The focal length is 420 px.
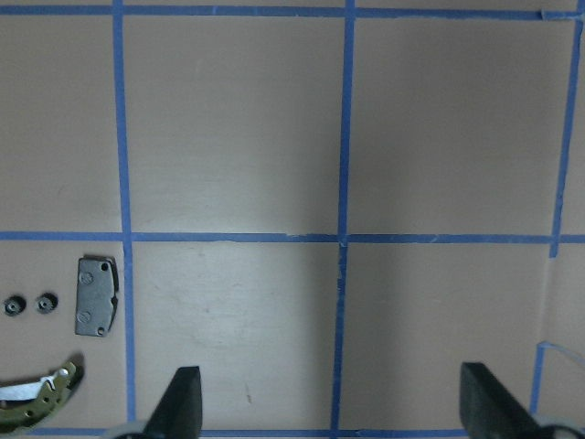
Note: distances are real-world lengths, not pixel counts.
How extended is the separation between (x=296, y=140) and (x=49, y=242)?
295 millimetres

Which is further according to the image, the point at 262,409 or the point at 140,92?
the point at 262,409

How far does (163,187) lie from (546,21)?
0.446 m

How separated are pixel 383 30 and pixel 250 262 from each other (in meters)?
0.286

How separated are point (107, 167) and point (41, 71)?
118mm

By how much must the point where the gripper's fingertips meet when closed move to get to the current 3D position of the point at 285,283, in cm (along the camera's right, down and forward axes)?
(-2.3, 1.3, 32.2)

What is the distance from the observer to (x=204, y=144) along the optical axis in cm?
45.7

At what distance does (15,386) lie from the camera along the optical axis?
47.7 centimetres

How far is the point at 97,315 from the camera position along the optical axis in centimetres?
47.2

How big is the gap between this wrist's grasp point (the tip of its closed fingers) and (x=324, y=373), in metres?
0.361

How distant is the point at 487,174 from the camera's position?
46.9cm

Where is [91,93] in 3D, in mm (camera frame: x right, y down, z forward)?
(-214, -135, 447)

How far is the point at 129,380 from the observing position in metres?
0.495

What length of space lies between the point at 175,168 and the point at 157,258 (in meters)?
0.102

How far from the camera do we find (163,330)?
487mm

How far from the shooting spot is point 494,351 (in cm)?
50.0

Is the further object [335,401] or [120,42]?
[335,401]

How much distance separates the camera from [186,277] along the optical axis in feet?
1.570

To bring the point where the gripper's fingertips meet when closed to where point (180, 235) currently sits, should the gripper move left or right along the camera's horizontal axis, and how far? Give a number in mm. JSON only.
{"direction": "left", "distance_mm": 140}

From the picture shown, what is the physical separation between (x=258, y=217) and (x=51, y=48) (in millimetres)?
277

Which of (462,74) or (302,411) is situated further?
(302,411)

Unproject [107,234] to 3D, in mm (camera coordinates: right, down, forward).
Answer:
(-208, 15, 469)

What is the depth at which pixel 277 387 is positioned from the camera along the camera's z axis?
500mm

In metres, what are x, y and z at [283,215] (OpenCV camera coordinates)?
(-0.012, -0.006, 0.471)

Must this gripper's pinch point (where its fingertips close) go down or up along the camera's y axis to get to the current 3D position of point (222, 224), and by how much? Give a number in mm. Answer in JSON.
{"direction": "up", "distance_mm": 54}
